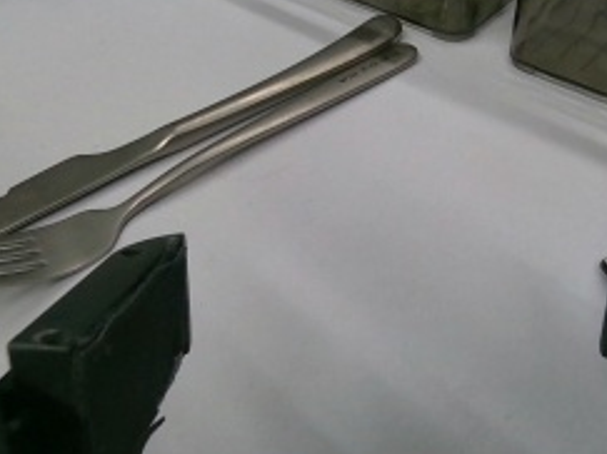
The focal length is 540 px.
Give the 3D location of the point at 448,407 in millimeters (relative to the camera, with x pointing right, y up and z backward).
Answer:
(34, -43, -127)

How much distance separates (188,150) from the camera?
0.653 ft

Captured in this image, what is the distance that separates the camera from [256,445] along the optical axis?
0.423ft

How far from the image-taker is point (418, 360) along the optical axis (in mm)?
136

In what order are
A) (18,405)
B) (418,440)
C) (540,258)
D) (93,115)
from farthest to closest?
(93,115) > (540,258) > (418,440) > (18,405)

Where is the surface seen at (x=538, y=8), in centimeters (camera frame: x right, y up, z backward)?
(8.3, 7.7, -18.5)

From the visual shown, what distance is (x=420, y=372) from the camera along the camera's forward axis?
13.4cm

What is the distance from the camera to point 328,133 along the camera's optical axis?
195 mm

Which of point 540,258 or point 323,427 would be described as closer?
point 323,427

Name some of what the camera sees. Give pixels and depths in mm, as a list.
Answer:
- knife [98,165]: 195 mm

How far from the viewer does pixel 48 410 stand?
6.3 cm

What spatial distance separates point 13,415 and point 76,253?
0.372 feet

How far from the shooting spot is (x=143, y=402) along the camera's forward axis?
3.03 inches

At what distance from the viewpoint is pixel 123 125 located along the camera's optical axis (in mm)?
212

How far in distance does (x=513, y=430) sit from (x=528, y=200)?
7.2 centimetres

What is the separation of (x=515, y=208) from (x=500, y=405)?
0.06 metres

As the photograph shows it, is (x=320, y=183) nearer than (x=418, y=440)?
No
